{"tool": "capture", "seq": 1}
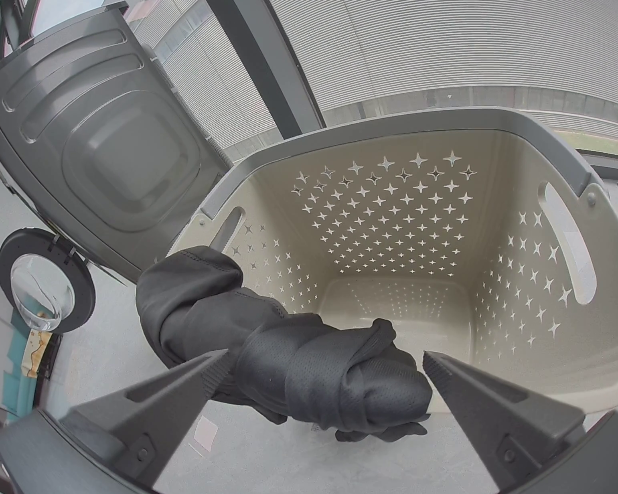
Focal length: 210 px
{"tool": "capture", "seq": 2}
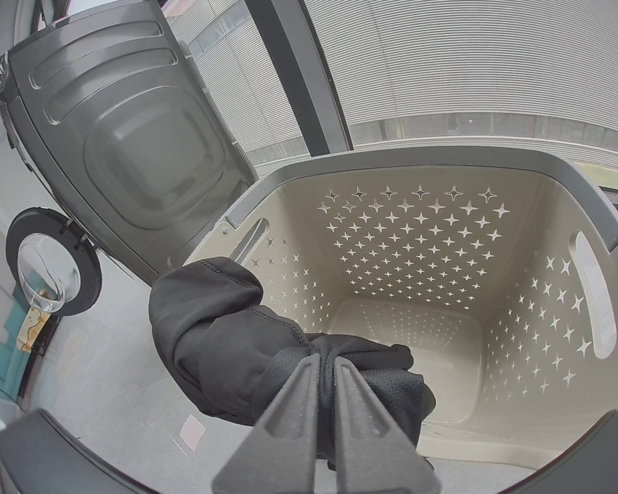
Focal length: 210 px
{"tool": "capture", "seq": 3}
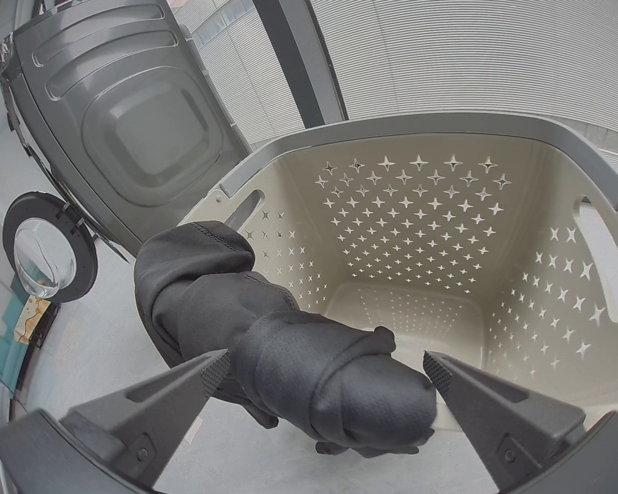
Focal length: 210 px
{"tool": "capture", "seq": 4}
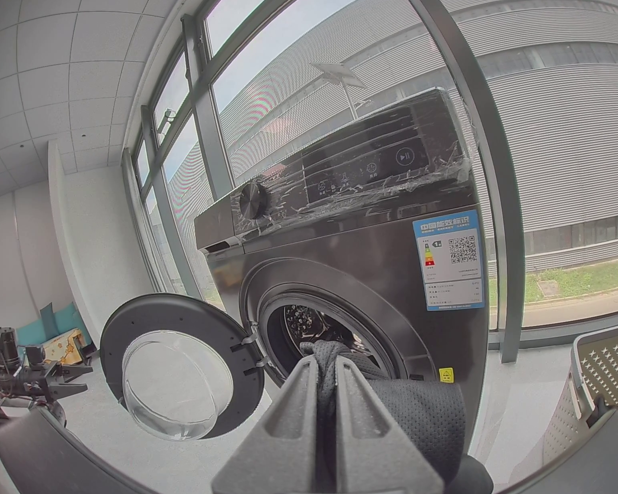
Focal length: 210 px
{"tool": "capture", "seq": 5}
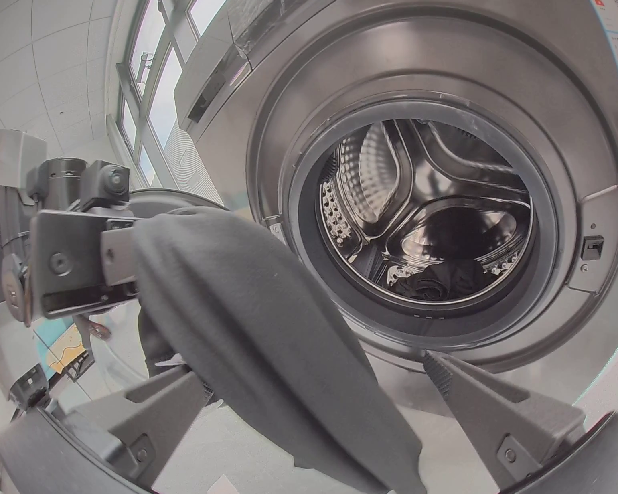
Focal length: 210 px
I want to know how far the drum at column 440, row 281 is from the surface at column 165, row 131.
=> about 256.9 cm
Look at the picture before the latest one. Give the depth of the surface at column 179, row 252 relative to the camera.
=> about 241.7 cm
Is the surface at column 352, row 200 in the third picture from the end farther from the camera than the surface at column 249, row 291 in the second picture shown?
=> yes
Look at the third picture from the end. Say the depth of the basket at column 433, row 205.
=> about 25.5 cm
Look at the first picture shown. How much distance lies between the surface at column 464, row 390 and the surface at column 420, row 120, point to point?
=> about 24.4 cm
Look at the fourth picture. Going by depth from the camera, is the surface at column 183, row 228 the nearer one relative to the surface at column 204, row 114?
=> no
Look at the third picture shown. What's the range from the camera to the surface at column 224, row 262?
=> about 16.7 cm
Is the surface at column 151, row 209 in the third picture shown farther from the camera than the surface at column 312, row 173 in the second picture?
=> yes
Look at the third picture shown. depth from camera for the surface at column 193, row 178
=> about 41.6 cm
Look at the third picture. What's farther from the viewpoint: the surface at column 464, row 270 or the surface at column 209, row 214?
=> the surface at column 464, row 270
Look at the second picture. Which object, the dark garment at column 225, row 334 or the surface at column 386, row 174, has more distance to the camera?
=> the surface at column 386, row 174
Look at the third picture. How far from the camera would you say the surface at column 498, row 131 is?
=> about 14.7 cm
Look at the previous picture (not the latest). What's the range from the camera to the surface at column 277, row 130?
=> about 109.2 cm
